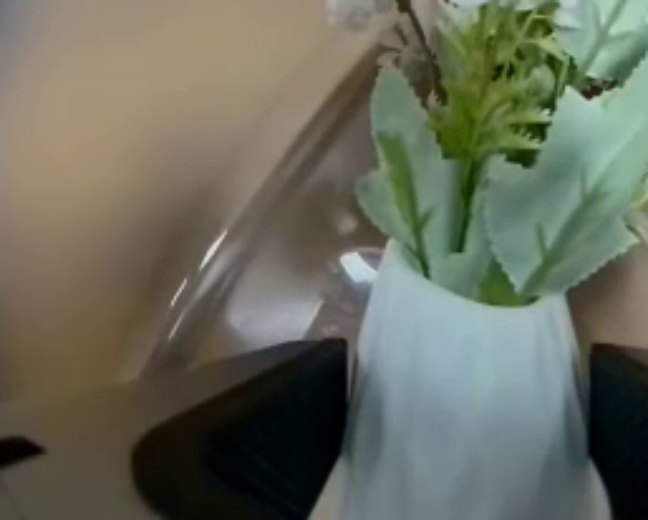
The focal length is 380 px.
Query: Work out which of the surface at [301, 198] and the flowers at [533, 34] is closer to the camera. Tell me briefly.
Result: Should be the flowers at [533, 34].
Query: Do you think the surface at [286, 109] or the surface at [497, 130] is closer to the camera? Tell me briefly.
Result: That's the surface at [497, 130].
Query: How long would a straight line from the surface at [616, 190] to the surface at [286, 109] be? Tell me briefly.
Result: approx 0.153 m
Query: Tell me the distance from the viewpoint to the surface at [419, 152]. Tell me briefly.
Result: Roughly 0.078 m.
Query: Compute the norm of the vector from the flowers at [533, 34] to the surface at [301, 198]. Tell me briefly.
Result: 0.132 m
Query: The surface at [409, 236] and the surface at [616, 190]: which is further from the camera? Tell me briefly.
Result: I'd go with the surface at [409, 236].
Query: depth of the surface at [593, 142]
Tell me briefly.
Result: I'd estimate 0.056 m.
